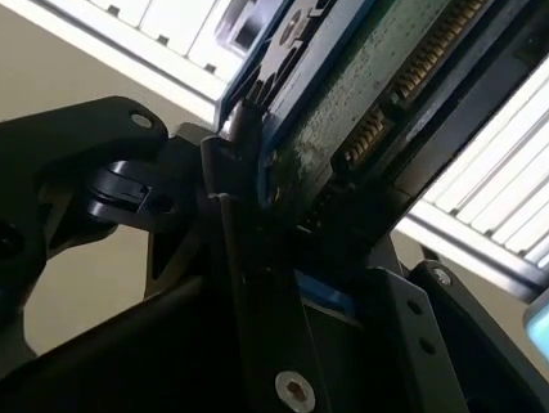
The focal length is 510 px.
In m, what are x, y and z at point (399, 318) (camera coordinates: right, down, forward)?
(0.022, 0.020, 0.093)

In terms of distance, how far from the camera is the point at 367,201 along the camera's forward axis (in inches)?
4.15

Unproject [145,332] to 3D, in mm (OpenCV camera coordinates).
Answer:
(-19, 18, 75)

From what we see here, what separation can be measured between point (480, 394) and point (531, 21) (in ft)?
0.23

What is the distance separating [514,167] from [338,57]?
0.34m

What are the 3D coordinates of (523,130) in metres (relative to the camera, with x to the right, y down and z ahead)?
(0.191, -0.058, 0.391)

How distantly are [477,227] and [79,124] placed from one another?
0.41m

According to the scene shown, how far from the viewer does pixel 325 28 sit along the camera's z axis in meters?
0.13

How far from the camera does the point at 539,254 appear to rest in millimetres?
457

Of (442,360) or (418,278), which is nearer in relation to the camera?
(442,360)

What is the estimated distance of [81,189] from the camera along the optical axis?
102 mm

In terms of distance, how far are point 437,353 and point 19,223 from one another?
0.234ft

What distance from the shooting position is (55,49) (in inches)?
47.63

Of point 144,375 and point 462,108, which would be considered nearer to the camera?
point 144,375

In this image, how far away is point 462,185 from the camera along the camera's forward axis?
1.386 feet

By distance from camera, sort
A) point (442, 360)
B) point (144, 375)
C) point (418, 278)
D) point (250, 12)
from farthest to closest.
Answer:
point (250, 12)
point (418, 278)
point (442, 360)
point (144, 375)

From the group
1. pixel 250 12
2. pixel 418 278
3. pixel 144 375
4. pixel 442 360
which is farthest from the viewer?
pixel 250 12

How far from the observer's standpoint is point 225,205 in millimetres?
99

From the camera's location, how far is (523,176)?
1.359ft

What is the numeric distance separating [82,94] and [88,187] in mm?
1284

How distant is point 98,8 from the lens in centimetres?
36.0

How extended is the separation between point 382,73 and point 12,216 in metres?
0.07
